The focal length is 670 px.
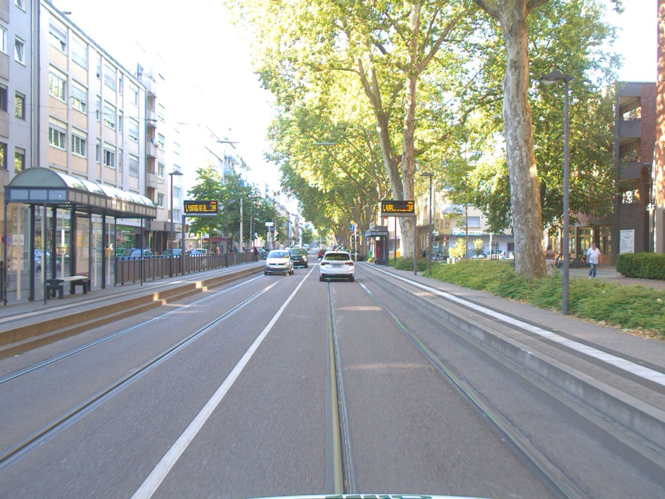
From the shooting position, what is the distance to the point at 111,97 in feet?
165

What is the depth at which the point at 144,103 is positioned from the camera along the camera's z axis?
58.9 metres

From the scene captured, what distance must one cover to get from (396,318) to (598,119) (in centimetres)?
3672

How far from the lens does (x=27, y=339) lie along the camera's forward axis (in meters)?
10.5

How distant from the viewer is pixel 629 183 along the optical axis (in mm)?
52942

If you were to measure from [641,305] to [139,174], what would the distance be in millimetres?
52041

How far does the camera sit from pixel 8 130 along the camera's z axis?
1346 inches

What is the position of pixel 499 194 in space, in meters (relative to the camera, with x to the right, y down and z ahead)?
(11.87, -3.70, 47.42)

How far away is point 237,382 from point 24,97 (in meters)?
33.6

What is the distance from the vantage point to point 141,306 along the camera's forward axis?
54.2ft

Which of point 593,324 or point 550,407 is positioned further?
point 593,324

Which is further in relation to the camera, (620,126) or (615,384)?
(620,126)

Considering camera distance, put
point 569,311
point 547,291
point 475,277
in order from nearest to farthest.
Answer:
1. point 569,311
2. point 547,291
3. point 475,277

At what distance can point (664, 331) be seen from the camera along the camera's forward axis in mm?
9754

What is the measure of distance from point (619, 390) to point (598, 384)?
0.28 meters

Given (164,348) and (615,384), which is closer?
(615,384)

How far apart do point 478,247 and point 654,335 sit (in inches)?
2493

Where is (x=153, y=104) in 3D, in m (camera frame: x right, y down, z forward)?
(-16.65, -12.86, 62.61)

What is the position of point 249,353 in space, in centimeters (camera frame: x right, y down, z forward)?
(-122, 146, 995)

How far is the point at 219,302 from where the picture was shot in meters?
19.8

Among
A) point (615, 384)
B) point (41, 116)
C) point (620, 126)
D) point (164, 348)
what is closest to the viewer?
point (615, 384)

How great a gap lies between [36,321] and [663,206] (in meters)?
30.1

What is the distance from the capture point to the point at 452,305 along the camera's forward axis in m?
14.5
